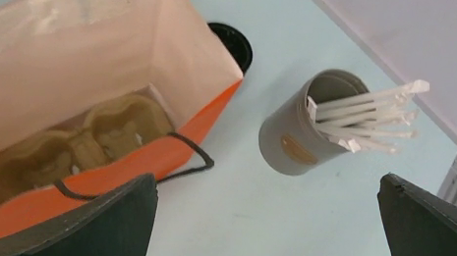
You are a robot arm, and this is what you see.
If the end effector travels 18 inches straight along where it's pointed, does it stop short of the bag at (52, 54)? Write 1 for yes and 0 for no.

0

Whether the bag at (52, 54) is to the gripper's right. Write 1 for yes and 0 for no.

0

